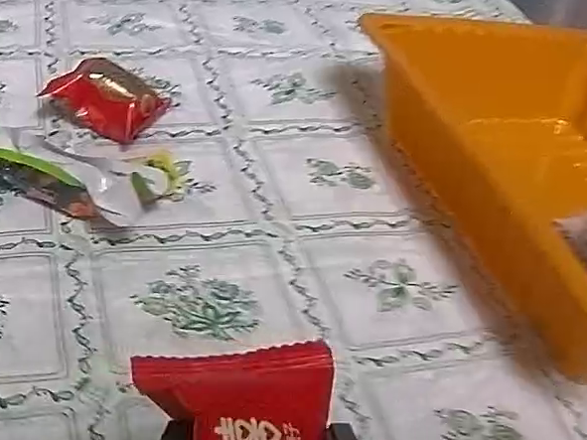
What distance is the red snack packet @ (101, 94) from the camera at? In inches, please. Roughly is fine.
15 in
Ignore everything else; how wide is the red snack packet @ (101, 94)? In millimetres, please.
38 mm
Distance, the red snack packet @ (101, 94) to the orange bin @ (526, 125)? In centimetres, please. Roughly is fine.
30 cm
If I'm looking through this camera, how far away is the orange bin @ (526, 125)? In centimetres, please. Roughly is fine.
50 cm
